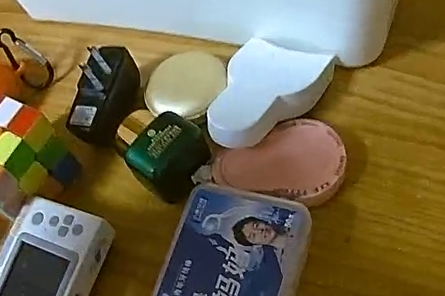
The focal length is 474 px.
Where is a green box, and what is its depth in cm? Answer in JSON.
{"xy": [168, 150], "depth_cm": 26.6}
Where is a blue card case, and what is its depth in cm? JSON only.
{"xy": [227, 285], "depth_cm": 24.0}
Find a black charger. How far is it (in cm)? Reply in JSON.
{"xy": [102, 94], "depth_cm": 29.0}
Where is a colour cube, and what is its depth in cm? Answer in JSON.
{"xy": [9, 154], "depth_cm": 25.0}
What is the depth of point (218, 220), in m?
0.25
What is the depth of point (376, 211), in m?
0.28
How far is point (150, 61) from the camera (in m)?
0.34
